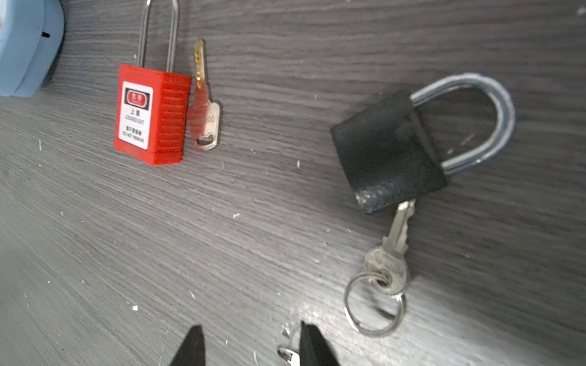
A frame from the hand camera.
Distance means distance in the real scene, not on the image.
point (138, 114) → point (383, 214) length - 0.127 m.
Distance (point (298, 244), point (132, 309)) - 0.142 m.
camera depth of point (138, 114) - 0.159 m.
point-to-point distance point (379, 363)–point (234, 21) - 0.149 m.
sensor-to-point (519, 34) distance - 0.099 m.
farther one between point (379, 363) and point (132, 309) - Point (132, 309).
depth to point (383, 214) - 0.123 m.
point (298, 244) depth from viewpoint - 0.143 m.
